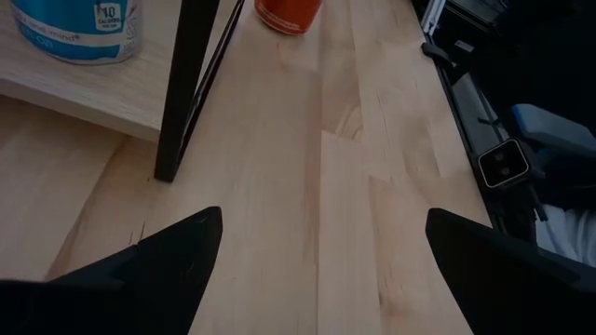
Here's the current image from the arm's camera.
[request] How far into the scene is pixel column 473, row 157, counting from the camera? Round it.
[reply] 35 cm
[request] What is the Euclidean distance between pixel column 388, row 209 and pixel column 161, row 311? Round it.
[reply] 21 cm
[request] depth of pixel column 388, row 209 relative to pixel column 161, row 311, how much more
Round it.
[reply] 18 cm
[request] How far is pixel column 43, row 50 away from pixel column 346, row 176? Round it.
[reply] 21 cm
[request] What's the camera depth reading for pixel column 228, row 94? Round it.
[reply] 25 cm
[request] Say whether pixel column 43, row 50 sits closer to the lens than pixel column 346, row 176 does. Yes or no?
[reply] yes
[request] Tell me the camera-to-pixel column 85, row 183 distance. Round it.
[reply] 16 cm
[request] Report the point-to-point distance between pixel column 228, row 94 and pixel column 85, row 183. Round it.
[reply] 12 cm
